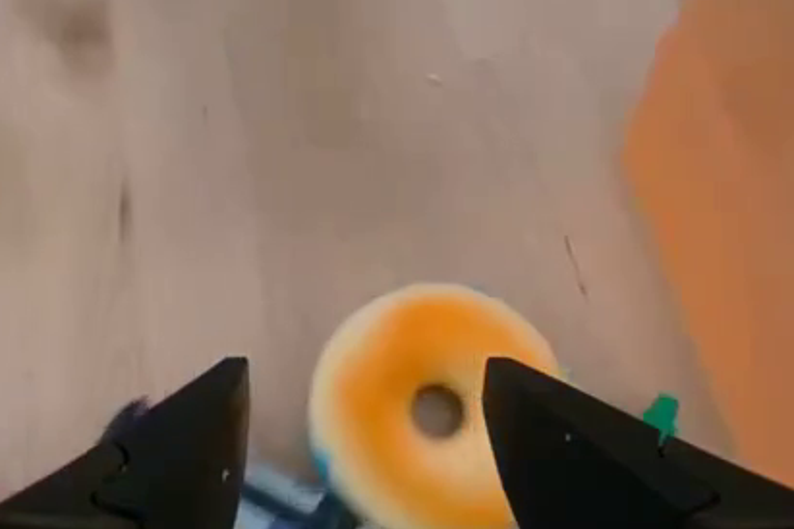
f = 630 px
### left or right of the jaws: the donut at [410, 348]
I'm going with right.

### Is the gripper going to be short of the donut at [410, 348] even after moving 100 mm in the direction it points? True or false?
False.

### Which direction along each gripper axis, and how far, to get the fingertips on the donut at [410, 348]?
It's 19 mm right, 34 mm down and 81 mm forward in the gripper's frame.

